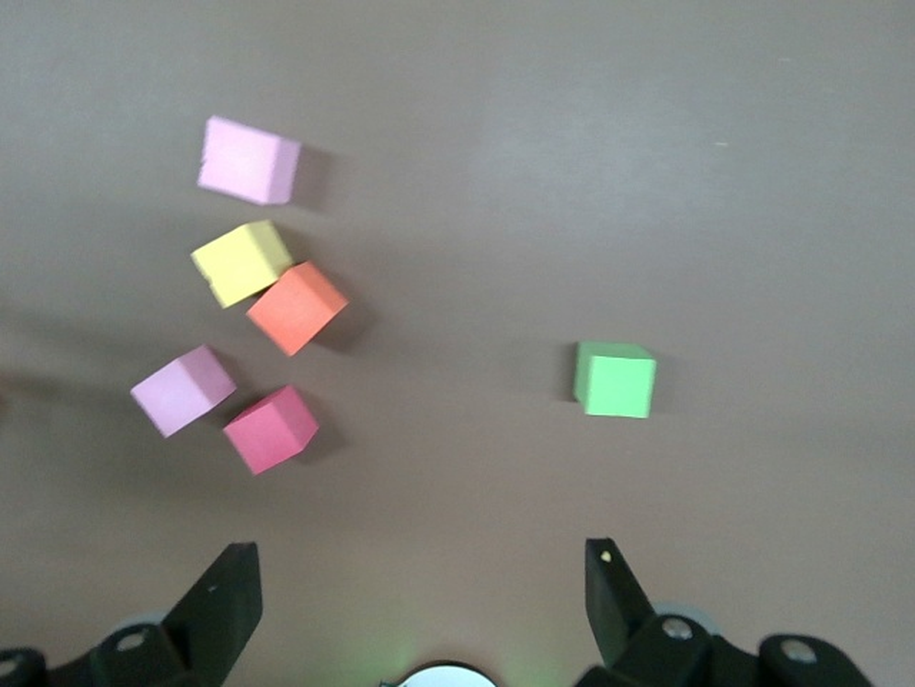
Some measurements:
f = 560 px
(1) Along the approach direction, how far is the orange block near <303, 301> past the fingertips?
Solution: 0.368m
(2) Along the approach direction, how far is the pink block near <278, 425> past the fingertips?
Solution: 0.387m
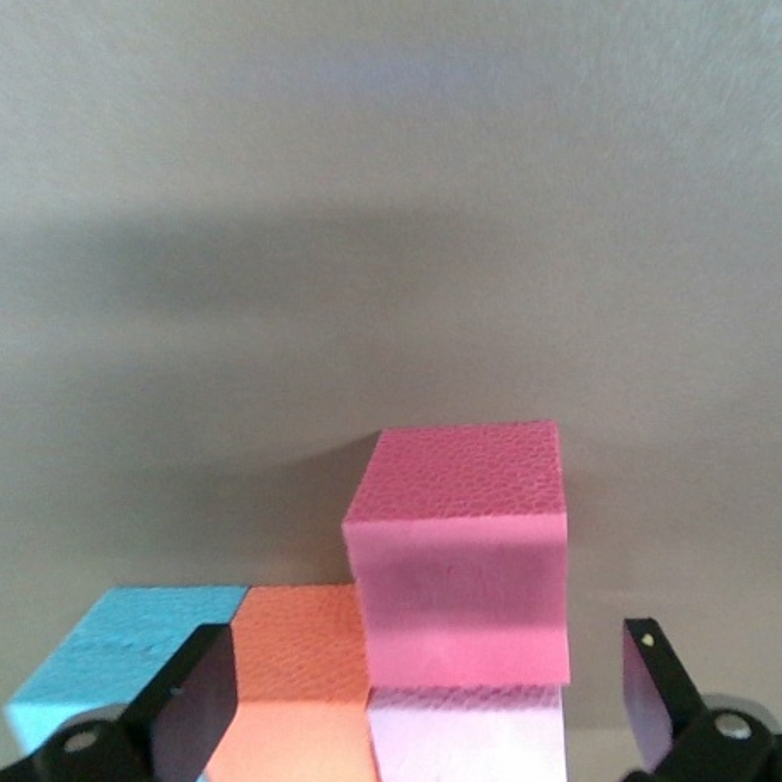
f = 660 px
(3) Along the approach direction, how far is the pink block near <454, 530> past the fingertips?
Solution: 0.010m
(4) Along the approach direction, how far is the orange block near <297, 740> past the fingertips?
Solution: 0.041m
